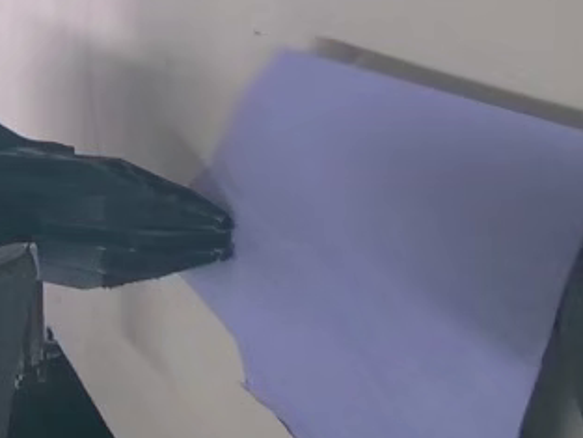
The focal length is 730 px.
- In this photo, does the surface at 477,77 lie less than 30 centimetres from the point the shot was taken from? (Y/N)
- Y
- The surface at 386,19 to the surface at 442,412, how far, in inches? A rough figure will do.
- Approximately 3 inches
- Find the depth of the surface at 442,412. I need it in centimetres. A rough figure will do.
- Approximately 12 centimetres
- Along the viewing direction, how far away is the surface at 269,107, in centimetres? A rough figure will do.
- Approximately 16 centimetres
